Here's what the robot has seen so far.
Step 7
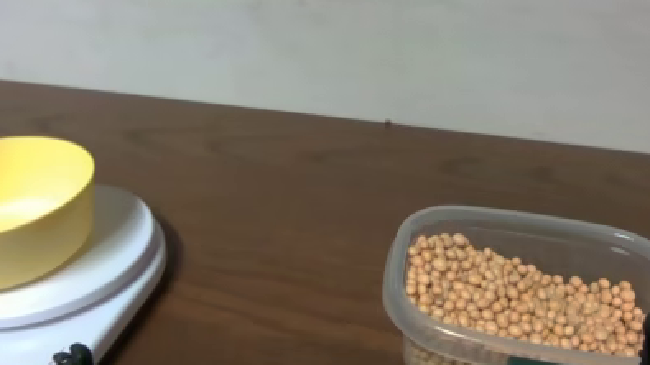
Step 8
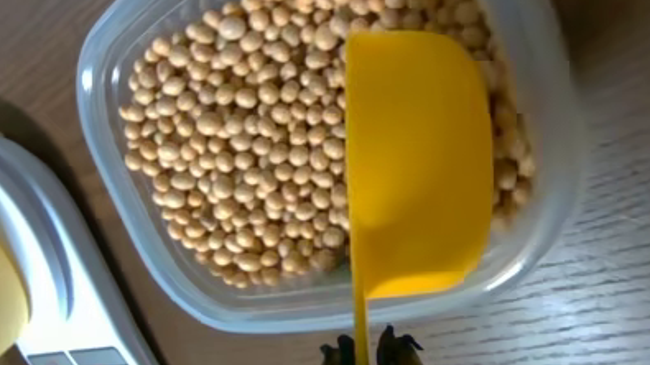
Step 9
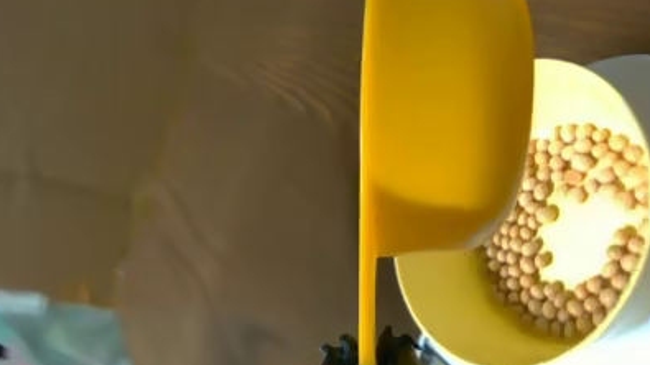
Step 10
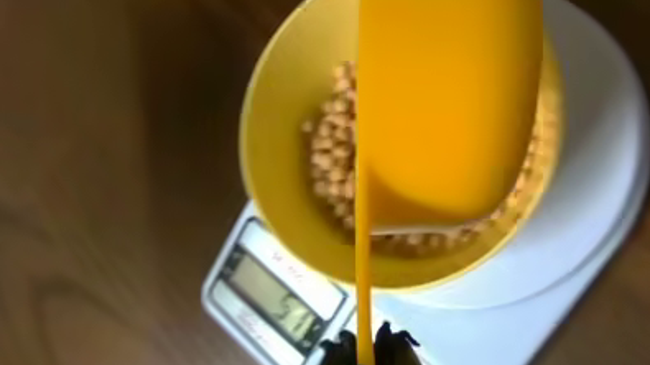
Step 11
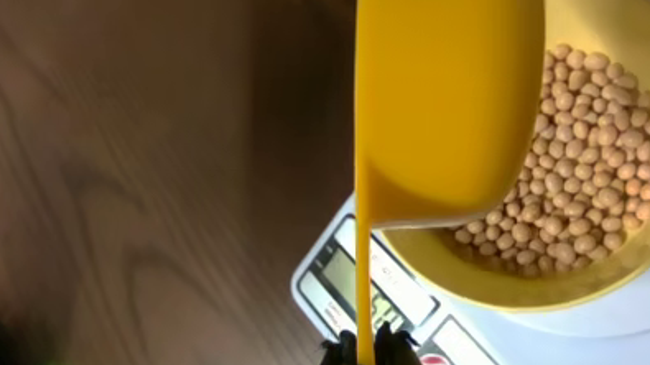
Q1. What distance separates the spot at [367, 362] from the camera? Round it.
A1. around 8 cm

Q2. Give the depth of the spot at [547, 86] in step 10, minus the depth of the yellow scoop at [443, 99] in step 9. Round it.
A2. 7 cm

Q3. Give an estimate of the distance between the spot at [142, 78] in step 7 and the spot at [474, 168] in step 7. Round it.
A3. around 41 cm

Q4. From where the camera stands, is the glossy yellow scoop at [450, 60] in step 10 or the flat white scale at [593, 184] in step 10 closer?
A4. the glossy yellow scoop

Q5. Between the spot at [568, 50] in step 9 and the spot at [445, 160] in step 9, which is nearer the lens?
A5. the spot at [445, 160] in step 9

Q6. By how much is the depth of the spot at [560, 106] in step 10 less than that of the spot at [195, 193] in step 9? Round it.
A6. 57 cm

